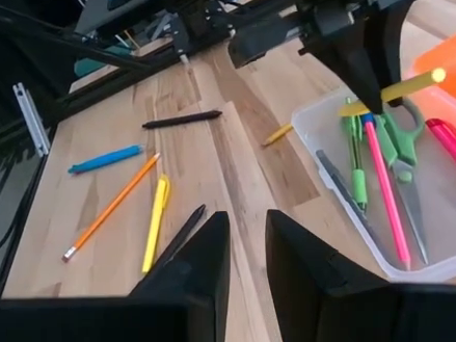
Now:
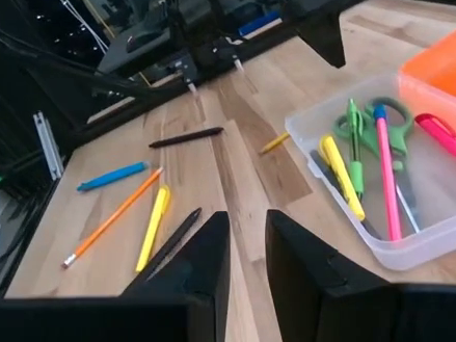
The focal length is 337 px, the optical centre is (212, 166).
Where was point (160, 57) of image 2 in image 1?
[145, 15]
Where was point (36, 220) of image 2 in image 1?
[28, 203]
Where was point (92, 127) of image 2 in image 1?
[76, 98]
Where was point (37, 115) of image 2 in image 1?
[17, 86]
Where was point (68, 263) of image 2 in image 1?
[68, 256]
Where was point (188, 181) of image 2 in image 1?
[188, 171]
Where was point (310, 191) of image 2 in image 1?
[316, 194]
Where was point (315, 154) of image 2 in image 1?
[321, 154]
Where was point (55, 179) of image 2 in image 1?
[42, 155]
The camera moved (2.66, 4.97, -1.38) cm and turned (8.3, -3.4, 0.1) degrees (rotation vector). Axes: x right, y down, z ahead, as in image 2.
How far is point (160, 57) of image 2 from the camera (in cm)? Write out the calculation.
In image 1: (145, 15)
Lens distortion: small
Without the rotation = (145, 15) rotated by (-8.3, 3.4, -0.1) degrees = (168, 72)
Disparity in y = 72 - 57 = 15 px
Pixels from centre = 72 - 166 = -94 px
Depth = (focal length * move down - pixels from centre * move ahead) / disparity = (337 * 4.97 - (-94) * (-1.38)) / 15 = (1674.89 - 129.72) / 15 = 1545.17 / 15 = 103.0 cm
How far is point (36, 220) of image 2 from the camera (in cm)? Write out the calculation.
In image 1: (28, 203)
Lens distortion: small
Without the rotation = (28, 203) rotated by (-8.3, 3.4, -0.1) degrees = (49, 252)
Disparity in y = 252 - 220 = 32 px
Pixels from centre = 252 - 166 = 86 px
Depth = (focal length * move down - pixels from centre * move ahead) / disparity = (337 * 4.97 - 86 * (-1.38)) / 32 = (1674.89 - (-118.68)) / 32 = 1793.57 / 32 = 56.0 cm
